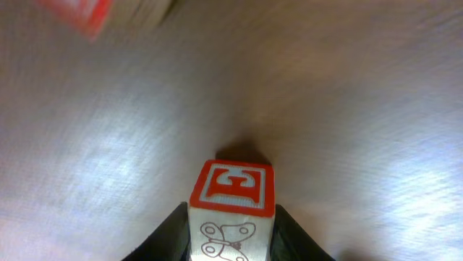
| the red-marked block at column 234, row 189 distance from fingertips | 0.5 inches |
